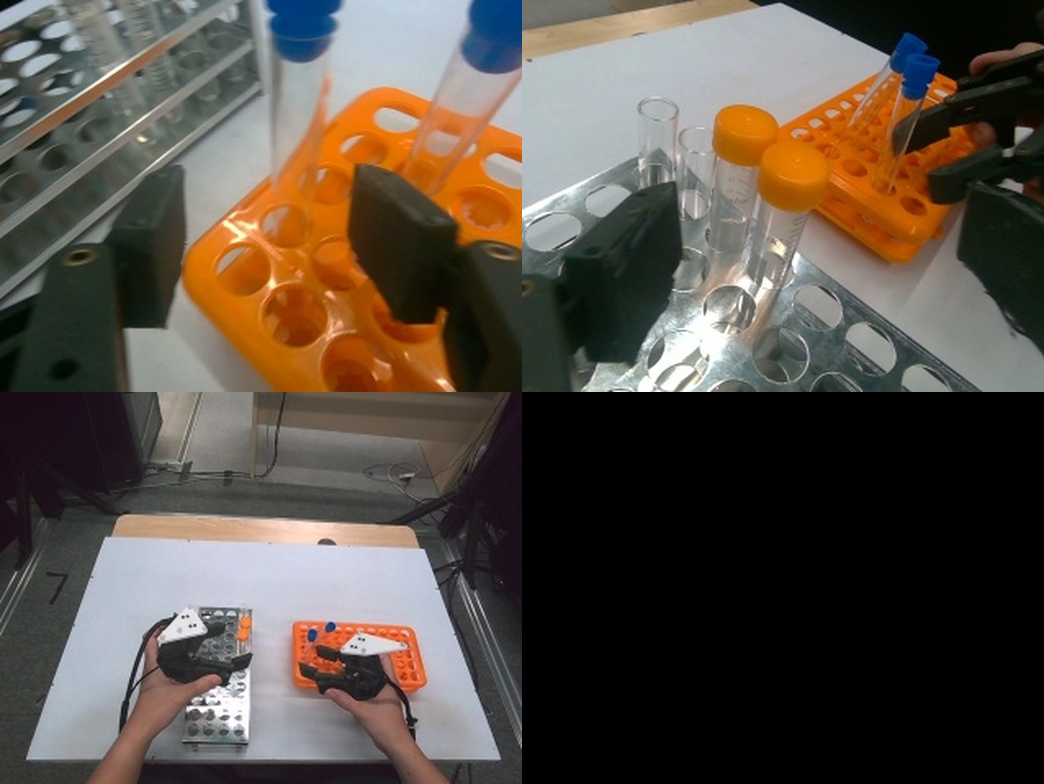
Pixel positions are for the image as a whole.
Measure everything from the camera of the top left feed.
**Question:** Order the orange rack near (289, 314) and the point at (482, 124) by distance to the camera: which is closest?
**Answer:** the point at (482, 124)

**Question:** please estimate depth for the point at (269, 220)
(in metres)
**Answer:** 0.128 m

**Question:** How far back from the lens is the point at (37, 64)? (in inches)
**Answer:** 6.6 in

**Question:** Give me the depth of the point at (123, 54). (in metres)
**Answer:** 0.160 m

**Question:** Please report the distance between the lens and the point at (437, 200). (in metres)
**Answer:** 0.124 m

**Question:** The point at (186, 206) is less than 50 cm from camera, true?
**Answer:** yes

